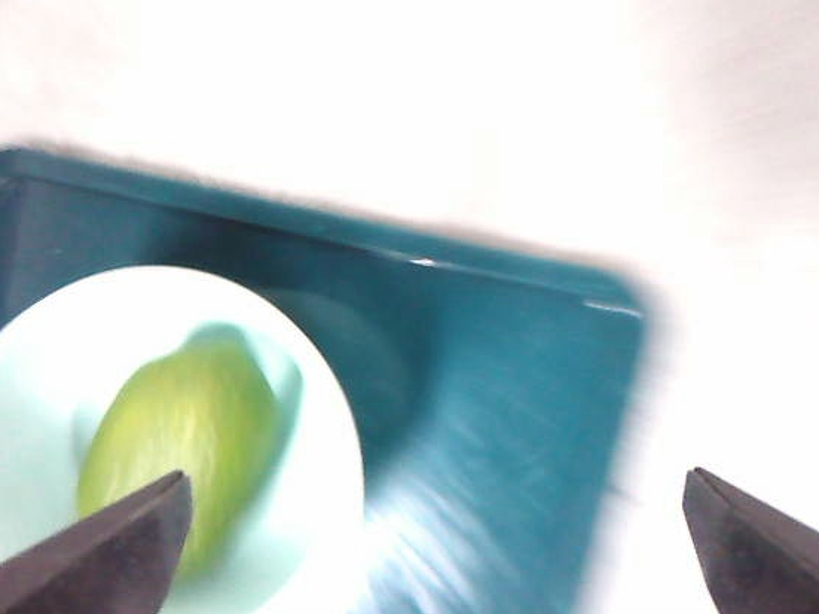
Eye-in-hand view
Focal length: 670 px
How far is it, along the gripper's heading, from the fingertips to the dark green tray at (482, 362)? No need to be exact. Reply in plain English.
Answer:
Ignoring sideways offset, the dark green tray at (482, 362) is ahead of the fingertips along the approach axis by 11 cm.
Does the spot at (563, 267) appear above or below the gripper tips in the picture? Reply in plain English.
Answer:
The spot at (563, 267) appears above the gripper tips in the picture.
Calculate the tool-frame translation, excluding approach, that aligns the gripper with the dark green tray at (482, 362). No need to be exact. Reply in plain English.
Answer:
The in-plane displacement from the gripper axis to the dark green tray at (482, 362) amounts to 2 cm to the right and 2 cm down.
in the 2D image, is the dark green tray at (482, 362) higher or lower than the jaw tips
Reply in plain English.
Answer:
The dark green tray at (482, 362) is higher in the 2D image.
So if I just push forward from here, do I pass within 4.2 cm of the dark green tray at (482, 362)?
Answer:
yes
